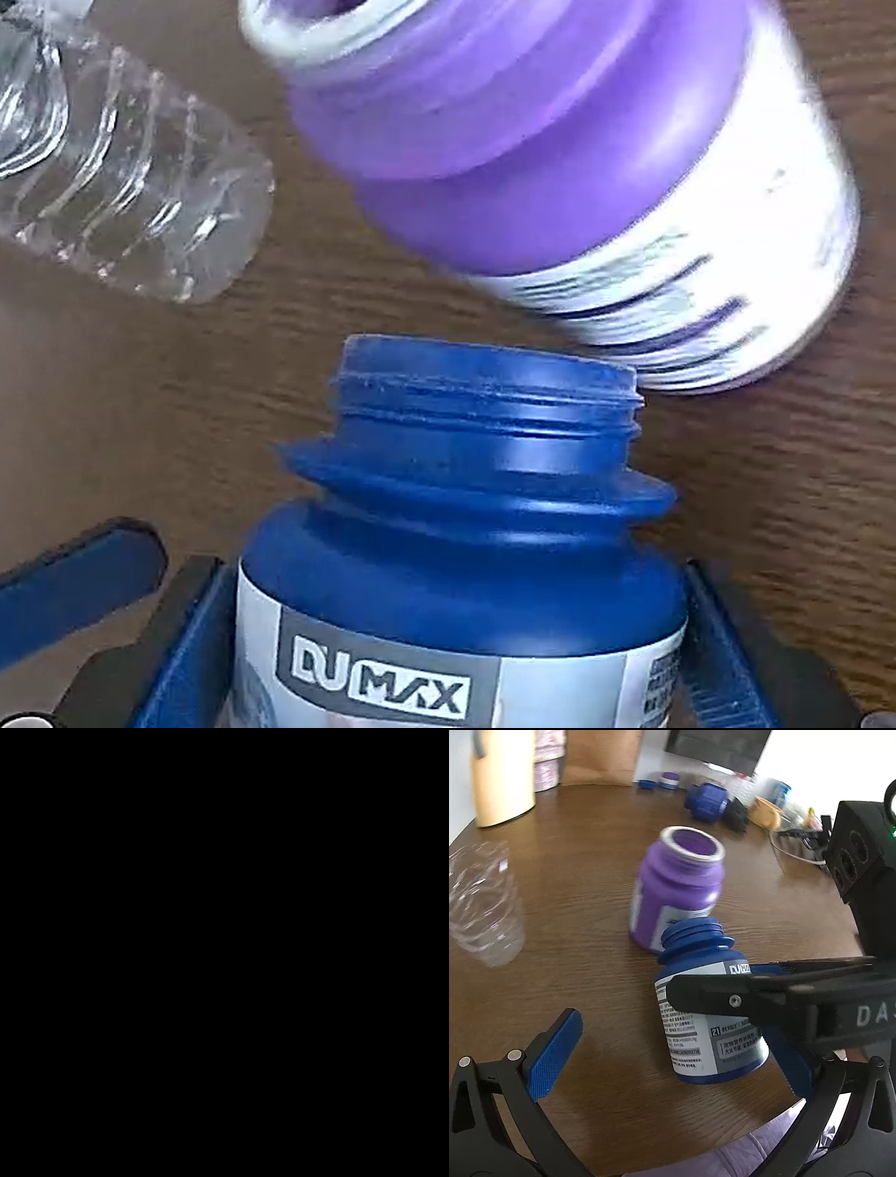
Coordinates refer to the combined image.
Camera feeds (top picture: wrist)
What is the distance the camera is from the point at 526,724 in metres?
0.084

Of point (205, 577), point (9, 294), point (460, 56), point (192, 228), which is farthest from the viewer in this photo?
point (9, 294)

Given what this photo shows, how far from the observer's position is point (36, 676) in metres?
0.257

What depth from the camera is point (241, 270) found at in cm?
24.5

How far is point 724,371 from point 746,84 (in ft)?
0.182

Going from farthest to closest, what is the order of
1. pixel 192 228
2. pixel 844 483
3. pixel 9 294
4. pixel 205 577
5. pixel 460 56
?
pixel 9 294 → pixel 192 228 → pixel 844 483 → pixel 205 577 → pixel 460 56

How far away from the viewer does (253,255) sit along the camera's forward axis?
0.243 m

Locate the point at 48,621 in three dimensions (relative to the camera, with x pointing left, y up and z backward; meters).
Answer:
(0.082, -0.053, -0.151)

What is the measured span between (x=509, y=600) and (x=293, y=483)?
126 mm

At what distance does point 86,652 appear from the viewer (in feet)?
0.789

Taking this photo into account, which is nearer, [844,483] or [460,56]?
[460,56]

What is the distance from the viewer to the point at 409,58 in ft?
0.278

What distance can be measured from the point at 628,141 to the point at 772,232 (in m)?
0.034

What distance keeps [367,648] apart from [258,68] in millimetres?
242

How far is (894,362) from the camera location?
128mm

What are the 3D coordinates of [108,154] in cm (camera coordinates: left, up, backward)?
(8.9, 5.4, -20.0)

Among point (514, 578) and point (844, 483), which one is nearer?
point (514, 578)

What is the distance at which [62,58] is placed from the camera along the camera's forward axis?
18.5 cm

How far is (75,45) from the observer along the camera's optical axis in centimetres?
18.8

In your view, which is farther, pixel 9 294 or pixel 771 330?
pixel 9 294

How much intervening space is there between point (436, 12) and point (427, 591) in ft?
0.200

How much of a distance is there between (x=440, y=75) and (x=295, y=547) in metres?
0.057

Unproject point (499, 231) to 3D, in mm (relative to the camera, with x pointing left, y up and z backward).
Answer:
(-6, 16, -101)
